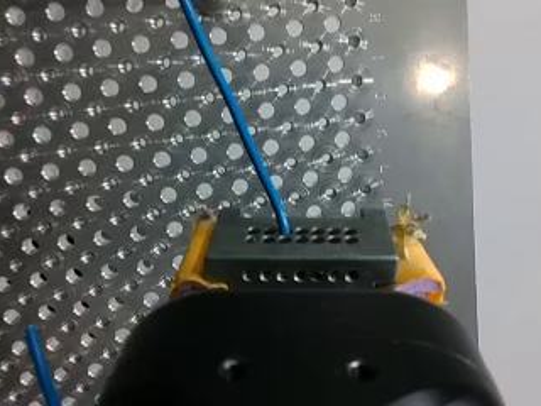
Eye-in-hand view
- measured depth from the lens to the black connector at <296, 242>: 12 cm.
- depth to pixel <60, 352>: 30 cm.
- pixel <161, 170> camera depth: 28 cm.
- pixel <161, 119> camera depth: 27 cm.
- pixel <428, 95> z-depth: 27 cm.
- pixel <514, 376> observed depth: 33 cm.
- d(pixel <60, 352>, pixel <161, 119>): 15 cm.
